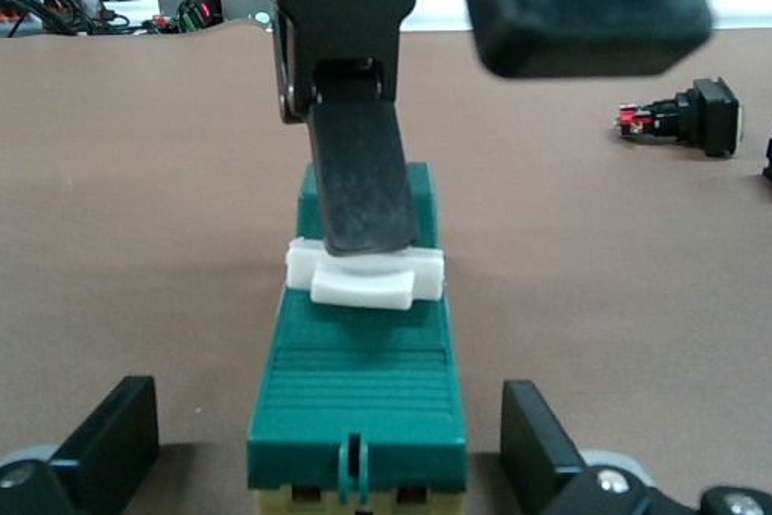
Operator: What left-right and up-down translation of the end effector aligns it with the load switch at pixel (357, 389), leaving depth alone? Answer in inches.
Robot: Right by 0.3 inches, then up by 0.9 inches.
Operator: Could you estimate how far the load switch at pixel (357, 389) is from the camera? Answer in inches.
Robot: 4.9 inches.
Operator: How far to the left or right of where the gripper is pointing is the white toggle at pixel (367, 274)? Answer in inches.
Robot: Right by 0.4 inches.
